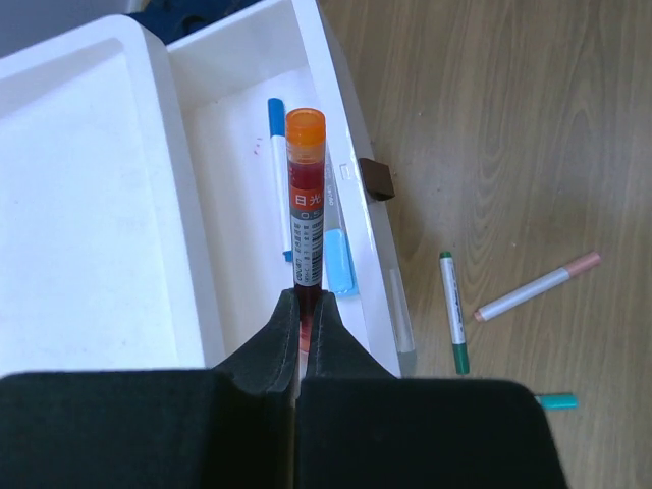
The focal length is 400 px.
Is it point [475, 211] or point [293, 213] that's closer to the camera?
Point [293, 213].
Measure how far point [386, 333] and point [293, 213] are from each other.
12.0 centimetres.
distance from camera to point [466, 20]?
42.1 centimetres.
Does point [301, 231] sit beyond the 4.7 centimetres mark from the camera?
Yes.
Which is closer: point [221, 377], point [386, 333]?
Point [221, 377].
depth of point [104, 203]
25.2 centimetres.
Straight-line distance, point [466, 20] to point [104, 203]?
39.8 centimetres.
